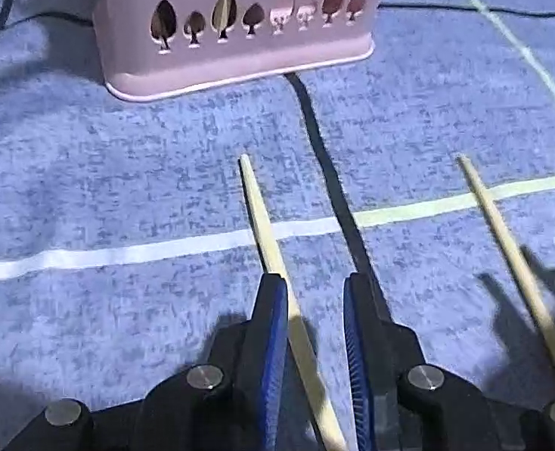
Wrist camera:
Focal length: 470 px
1. Straight-line distance, point (300,82) to point (84,383)? (Unit: cm)
16 centimetres.
2. Depth to point (84,383), please. (Unit: cm)
13 centimetres.
3. Next: point (412,306) or point (13,429), which is closer to the camera?
Point (13,429).
4. Taking depth into account, what's the distance between point (13,429) and point (494,228)? (Unit: cm)
20 centimetres.
5. Which is farther away in this picture, point (494,228) or point (300,82)?
Point (300,82).
6. Point (213,380) vs point (218,298): is the first one nearer the camera?
Yes.
